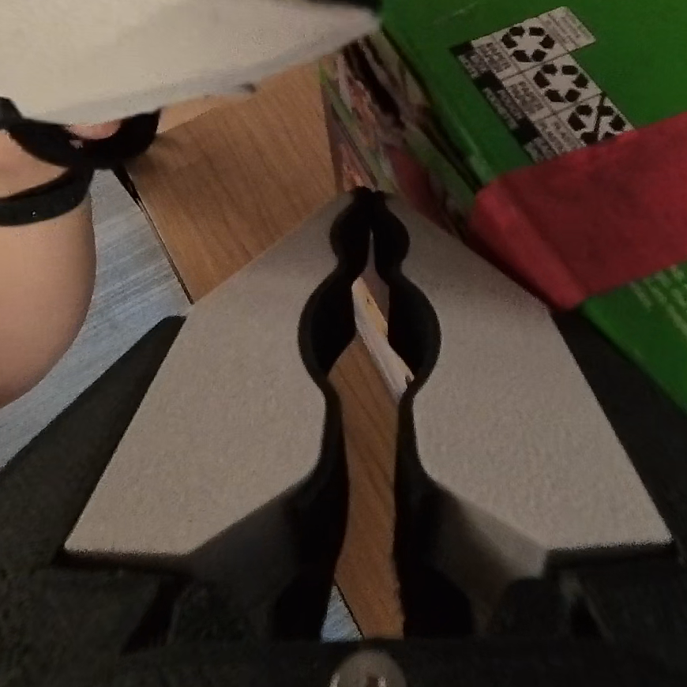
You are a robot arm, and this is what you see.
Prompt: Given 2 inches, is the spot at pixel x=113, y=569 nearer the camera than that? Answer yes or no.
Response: no

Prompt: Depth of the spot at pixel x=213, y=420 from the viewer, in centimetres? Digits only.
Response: 8.2

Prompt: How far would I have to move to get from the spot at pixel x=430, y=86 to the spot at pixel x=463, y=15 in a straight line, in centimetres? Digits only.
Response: 1.9

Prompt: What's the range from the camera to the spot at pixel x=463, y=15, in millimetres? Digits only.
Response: 118

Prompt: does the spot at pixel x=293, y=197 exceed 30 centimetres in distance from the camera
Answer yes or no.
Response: yes

